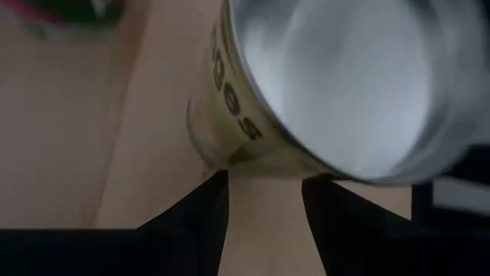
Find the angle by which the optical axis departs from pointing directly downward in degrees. 19°
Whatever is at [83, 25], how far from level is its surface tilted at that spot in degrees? 83°
